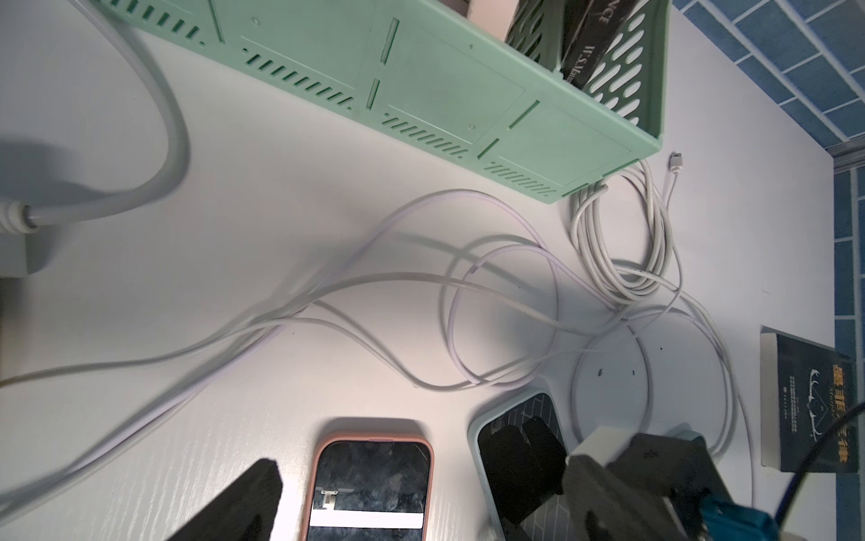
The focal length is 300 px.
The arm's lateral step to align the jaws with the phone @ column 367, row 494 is 1.3 inches left.
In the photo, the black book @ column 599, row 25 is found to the right of the gripper.
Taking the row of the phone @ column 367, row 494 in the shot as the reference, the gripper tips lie above it.
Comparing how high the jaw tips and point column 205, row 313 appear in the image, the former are lower.
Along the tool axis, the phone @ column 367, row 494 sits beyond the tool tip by 1.8 inches.
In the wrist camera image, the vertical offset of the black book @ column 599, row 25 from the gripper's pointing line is 4.8 inches up.
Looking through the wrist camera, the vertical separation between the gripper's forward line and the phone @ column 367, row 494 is 3.7 inches down.
